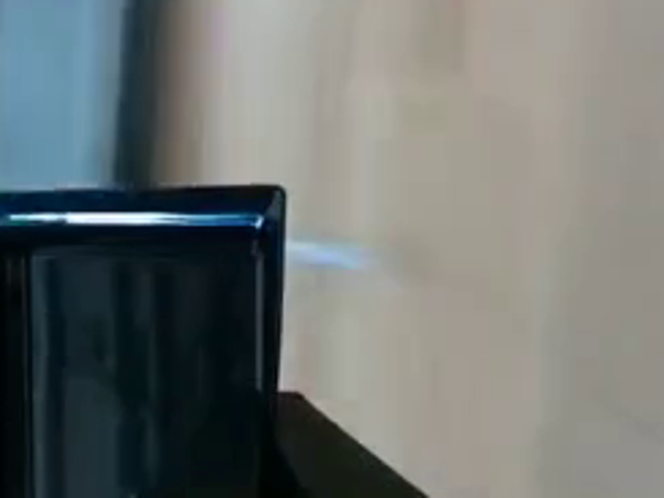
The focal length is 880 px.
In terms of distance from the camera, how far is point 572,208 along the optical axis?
0.308 m

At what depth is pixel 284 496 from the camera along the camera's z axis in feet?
0.279

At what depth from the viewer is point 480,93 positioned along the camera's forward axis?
0.324 m

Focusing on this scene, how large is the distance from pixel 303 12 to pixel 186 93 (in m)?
0.067

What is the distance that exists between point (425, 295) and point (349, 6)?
0.379 feet

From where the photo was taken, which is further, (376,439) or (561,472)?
(376,439)

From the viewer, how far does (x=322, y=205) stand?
35.8 cm

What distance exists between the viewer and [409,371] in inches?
13.31

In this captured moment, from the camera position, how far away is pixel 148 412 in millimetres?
120

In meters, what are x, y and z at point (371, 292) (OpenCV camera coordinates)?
(0.014, 0.017, 0.347)

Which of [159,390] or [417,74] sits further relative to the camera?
[417,74]

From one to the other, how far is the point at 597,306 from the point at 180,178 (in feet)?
0.616

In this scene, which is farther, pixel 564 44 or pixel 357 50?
pixel 357 50

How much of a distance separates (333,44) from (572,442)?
0.566 ft

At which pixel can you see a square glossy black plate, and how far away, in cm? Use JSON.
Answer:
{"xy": [91, 390], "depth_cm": 12.1}

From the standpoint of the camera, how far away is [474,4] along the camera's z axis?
32.6 centimetres

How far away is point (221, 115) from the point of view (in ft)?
1.263

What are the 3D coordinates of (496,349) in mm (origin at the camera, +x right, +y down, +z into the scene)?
(56, 36, 321)
